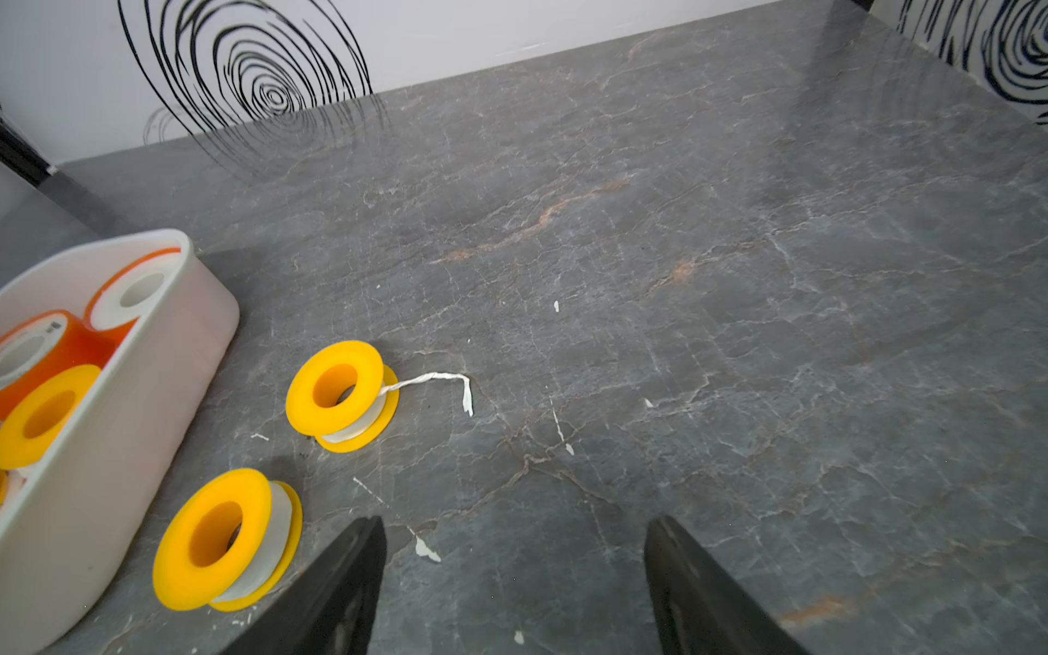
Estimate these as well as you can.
Query: If the yellow roll at [256, 533] were perfectly sharp in this shot, would any blur on the orange roll at [125, 298] come from it being in front of the focus or behind the focus?
Result: behind the focus
Query: Suppose a toy car drives from the orange roll at [125, 298] straight to the photo's right side. Does it have to cross the middle of the photo?
Result: yes
Query: In pixel coordinates with the origin at the top-left and y increasing downward, which has the larger y value: the orange roll at [125, 298] or the yellow roll at [256, 533]?
Result: the yellow roll
